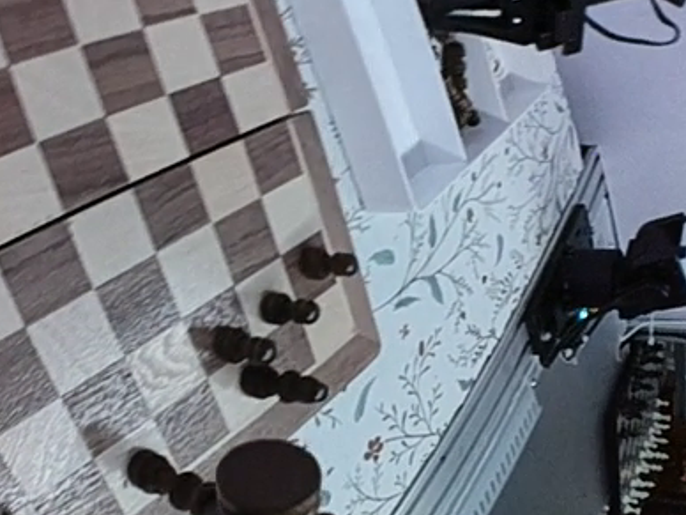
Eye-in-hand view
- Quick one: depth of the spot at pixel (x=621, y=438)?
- 32.0 inches
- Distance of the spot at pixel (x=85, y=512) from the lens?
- 8.1 inches
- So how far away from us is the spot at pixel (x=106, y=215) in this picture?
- 8.4 inches
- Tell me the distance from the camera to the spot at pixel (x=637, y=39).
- 23.8 inches
